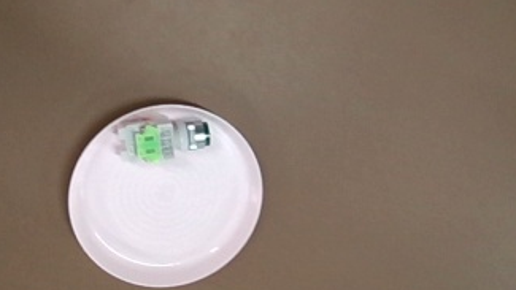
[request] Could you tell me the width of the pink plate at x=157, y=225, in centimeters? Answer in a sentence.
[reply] The true width of the pink plate at x=157, y=225 is 18.5 centimeters.
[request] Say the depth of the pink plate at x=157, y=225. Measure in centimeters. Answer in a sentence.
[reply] The estimated depth of the pink plate at x=157, y=225 from the camera is 60.4 centimeters.
